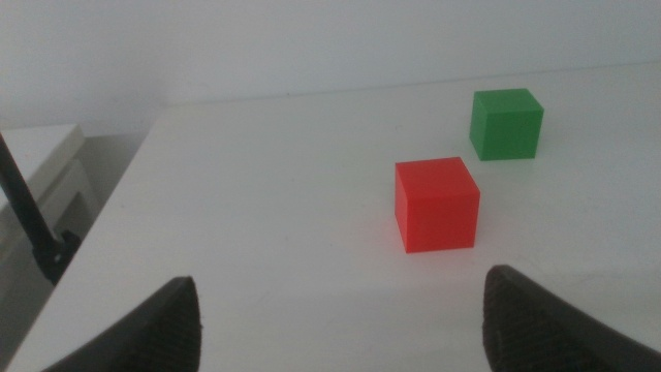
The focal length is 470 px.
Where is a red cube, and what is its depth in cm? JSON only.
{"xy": [437, 203], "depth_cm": 31.6}
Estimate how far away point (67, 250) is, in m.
0.475
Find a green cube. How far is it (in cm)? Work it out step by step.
Location: (507, 123)
Endpoints: (471, 125), (541, 125)
Size in pixels = 541 - 471 = 70 px
Physical size ≈ 6.6 cm
Distance from the camera = focal length × physical size / size in pixels = 470 × 6.6 / 70 = 44.3 cm
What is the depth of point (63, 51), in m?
0.590
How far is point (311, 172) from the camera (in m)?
0.464
